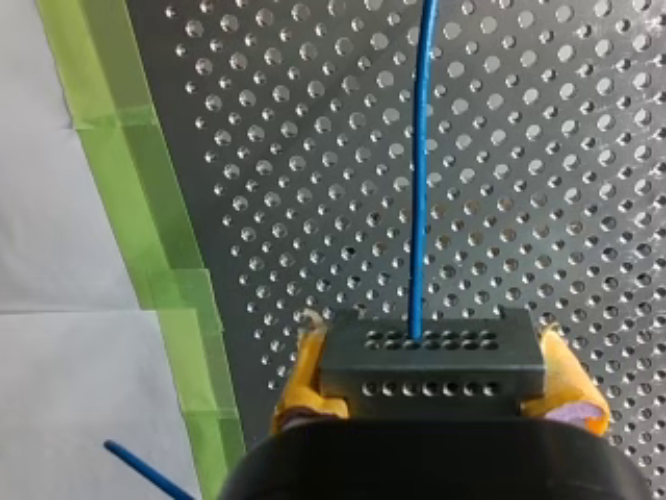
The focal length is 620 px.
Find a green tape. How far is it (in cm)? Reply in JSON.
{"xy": [88, 30], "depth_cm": 34.9}
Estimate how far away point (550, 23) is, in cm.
33.7
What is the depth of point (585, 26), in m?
0.336
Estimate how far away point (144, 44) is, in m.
0.350
